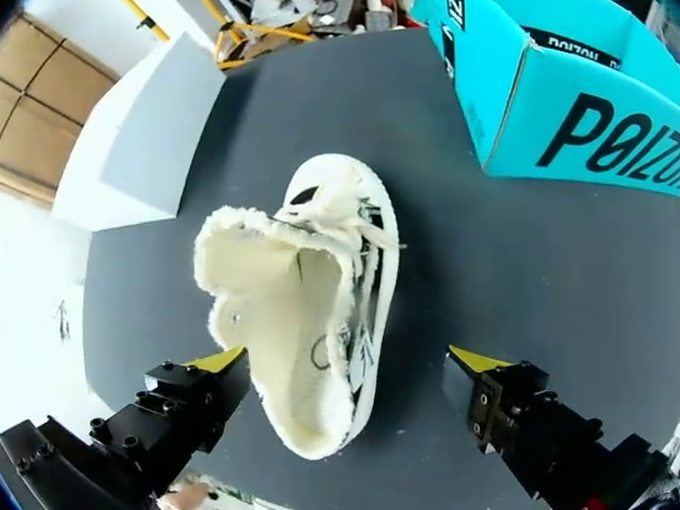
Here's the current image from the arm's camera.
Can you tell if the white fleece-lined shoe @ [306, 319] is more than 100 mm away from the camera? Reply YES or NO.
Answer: YES.
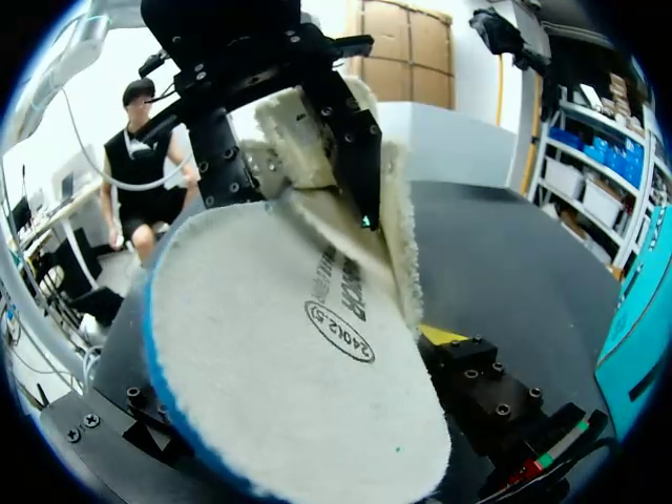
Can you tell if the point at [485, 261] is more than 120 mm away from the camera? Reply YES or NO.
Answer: YES.
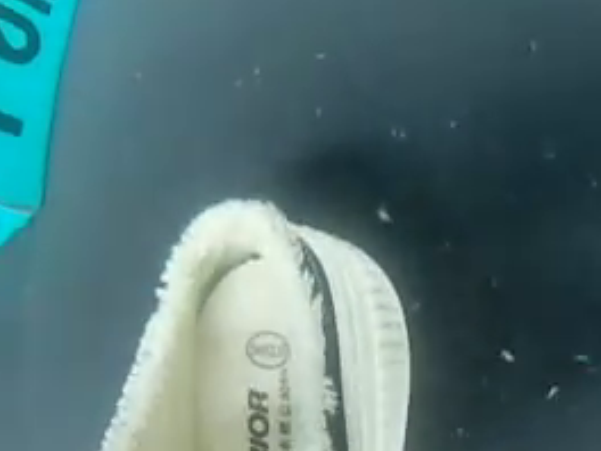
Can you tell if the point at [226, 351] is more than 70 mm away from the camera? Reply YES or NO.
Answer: YES.
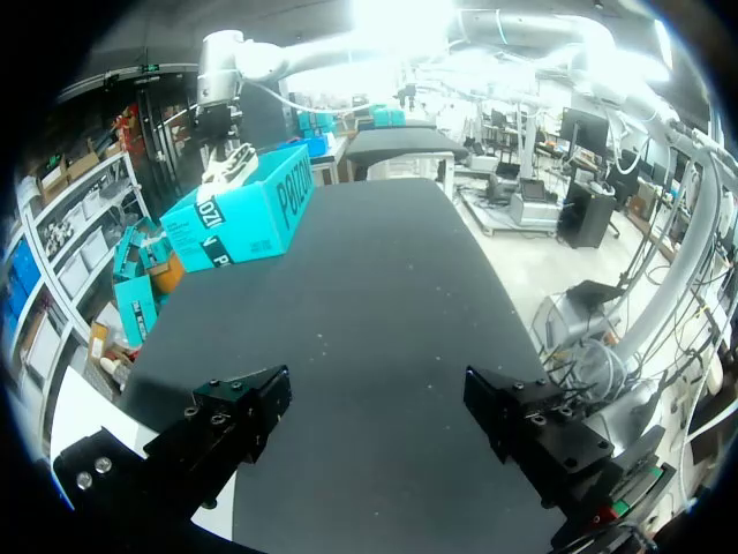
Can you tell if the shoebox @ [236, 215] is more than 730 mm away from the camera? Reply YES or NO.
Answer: NO.
